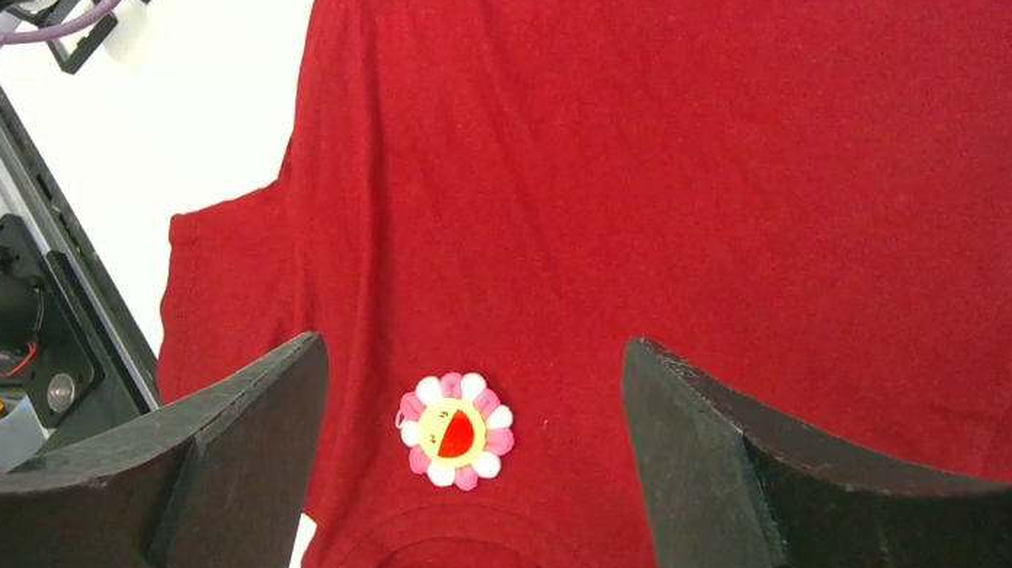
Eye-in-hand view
1. From this photo, how wide is the brooch?
A) 2.6 inches B) 1.2 inches
A)
2. How far away does the shirt sit from the point where this was shot?
A) 6.8 inches B) 14.0 inches
B)
3. Give me the range from the camera to the brooch.
A) 7.5 inches B) 14.5 inches
B)
